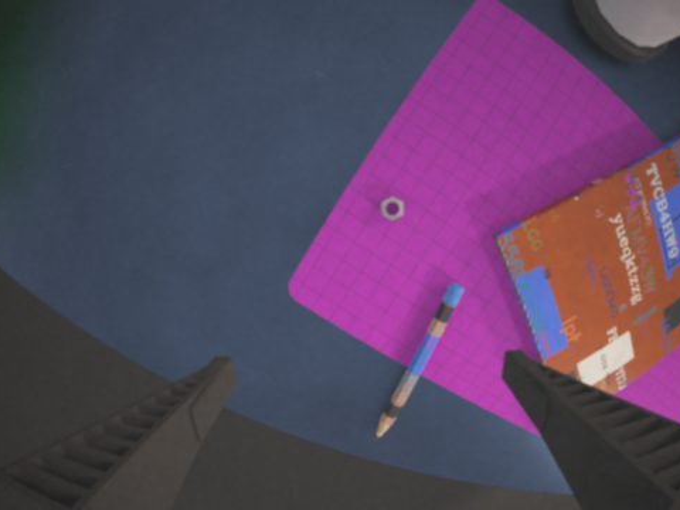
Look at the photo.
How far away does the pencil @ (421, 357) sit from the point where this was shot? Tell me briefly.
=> The pencil @ (421, 357) appears at a camera distance of 0.227 m.
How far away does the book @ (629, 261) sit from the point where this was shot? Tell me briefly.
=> The book @ (629, 261) appears at a camera distance of 0.197 m.
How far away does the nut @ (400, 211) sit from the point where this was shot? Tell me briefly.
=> The nut @ (400, 211) appears at a camera distance of 0.216 m.
